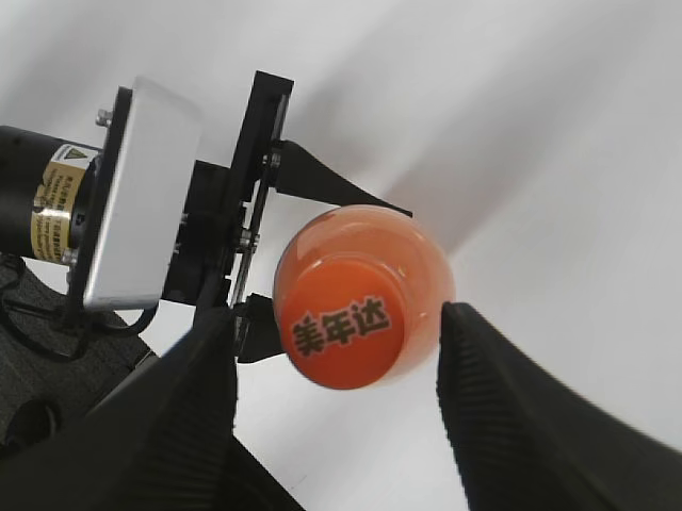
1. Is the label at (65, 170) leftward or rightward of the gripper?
left
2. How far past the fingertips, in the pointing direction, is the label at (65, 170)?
roughly 12.0cm
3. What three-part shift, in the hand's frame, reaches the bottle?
0.6cm to the right, then 1.5cm up, then 0.3cm forward
